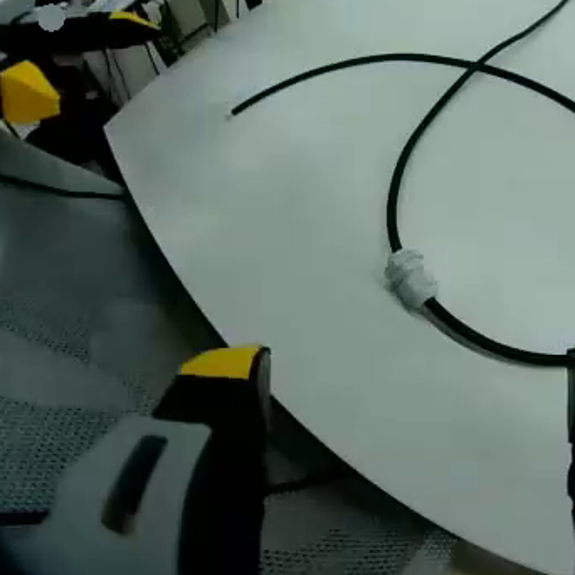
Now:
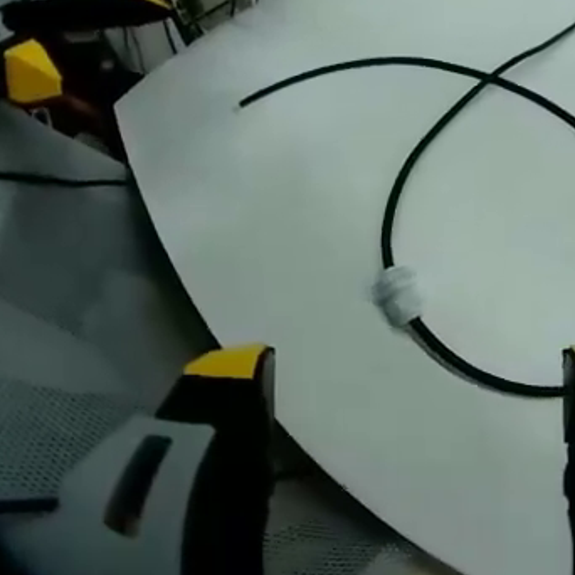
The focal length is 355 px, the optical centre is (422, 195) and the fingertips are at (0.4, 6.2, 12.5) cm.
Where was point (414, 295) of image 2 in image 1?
[425, 275]
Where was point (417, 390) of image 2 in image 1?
[439, 373]
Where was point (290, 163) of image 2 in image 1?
[286, 165]
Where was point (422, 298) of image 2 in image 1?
[434, 278]
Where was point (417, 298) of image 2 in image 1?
[429, 278]
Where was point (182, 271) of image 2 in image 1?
[183, 278]
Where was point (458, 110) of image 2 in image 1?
[449, 98]
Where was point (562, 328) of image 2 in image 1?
out of view
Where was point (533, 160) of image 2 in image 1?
[529, 140]
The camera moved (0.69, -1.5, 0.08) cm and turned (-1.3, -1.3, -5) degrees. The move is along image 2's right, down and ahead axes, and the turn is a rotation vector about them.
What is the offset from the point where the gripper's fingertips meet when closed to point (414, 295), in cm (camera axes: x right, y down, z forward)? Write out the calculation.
Same point in image 1: (425, 275)
Lens distortion: small
Corrected for the turn = (425, 275) rotated by (1.3, 1.3, 5) degrees = (426, 267)
Shift in y = 267 − 295 = -28 px
Pixels from centre = 267 − 195 = 72 px
Depth = (focal length × move down − pixels from centre × move ahead) / shift = (355 × (-1.5) − 72 × 0.08) / (-28) = (-532.5 − 5.76) / (-28) = -538.26 / (-28) = 19.2 cm
Right of the camera = (x − centre x) × depth / focal length = (414 − 422) × 19.2 / 355 = -0.4 cm
Down from the camera = (y − centre y) × depth / focal length = (295 − 195) × 19.2 / 355 = 5.4 cm
Offset = (right, down, depth) − fingertips = (-0.4, 5.4, 19.2) − (0.4, 6.2, 12.5) = (-0.8, -0.8, 6.7) cm
Between the fingers? no
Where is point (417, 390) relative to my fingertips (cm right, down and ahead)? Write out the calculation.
Same point in image 1: (439, 373)
Lens distortion: too large to triangulate
Depth ≈ 17.1 cm
Right of the camera ≈ -0.3 cm
Down from the camera ≈ 10.6 cm
Offset = (right, down, depth) − fingertips = (-0.3, 10.6, 17.1) − (0.4, 6.2, 12.5) = (-0.7, 4.4, 4.6) cm
Between the fingers? no
